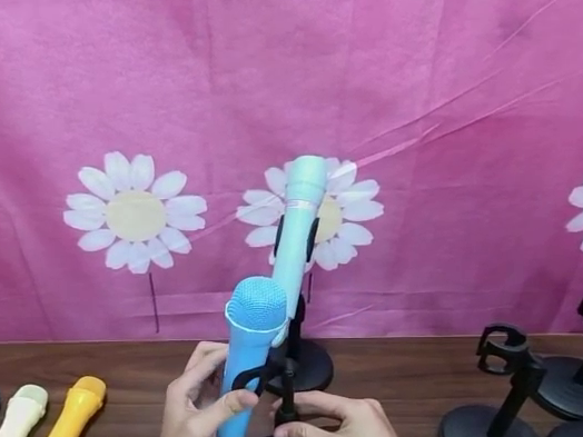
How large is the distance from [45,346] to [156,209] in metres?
0.330

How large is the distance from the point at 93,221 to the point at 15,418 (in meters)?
0.300

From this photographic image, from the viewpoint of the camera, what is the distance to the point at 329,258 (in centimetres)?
72.8

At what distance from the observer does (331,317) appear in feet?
2.520

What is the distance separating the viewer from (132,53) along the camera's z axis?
57.5 centimetres

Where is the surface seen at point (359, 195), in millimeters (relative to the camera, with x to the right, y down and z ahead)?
(83, -30, 687)

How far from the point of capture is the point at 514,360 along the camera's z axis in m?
0.529

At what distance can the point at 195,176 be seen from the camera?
65.0 cm

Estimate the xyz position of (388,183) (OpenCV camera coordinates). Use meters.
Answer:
(0.115, -0.045, 0.679)

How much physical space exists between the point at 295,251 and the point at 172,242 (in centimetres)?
21.0

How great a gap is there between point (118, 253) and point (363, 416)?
1.315 ft

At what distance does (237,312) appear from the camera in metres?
0.391

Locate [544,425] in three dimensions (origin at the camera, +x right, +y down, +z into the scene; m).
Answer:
(0.302, 0.278, 0.650)

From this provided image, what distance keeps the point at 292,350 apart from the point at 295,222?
229mm

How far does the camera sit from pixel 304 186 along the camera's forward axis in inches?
22.72

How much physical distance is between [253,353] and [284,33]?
361mm

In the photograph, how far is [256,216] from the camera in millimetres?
695

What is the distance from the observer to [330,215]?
27.27 inches
